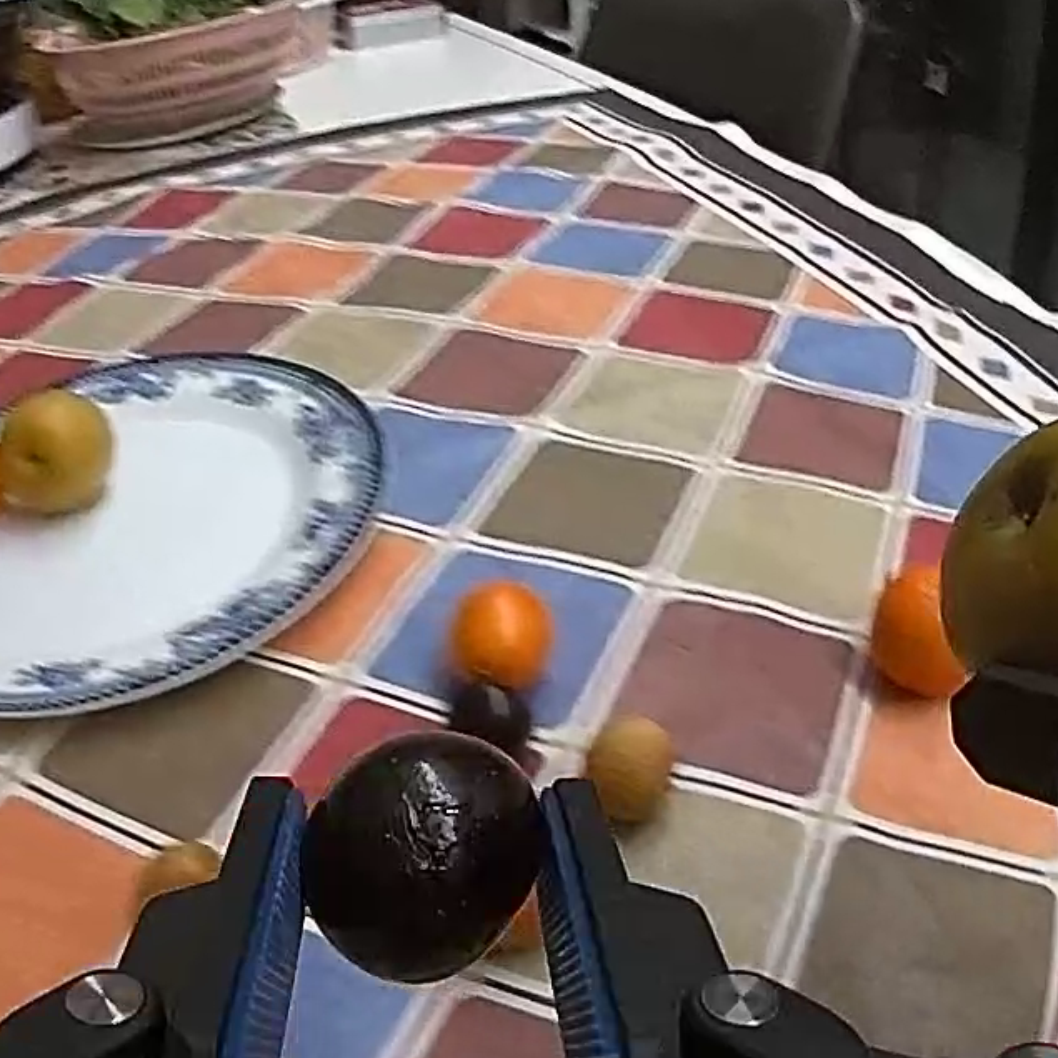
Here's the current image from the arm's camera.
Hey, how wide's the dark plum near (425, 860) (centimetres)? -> Approximately 2.5 cm.
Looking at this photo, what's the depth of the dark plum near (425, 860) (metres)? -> About 0.102 m.
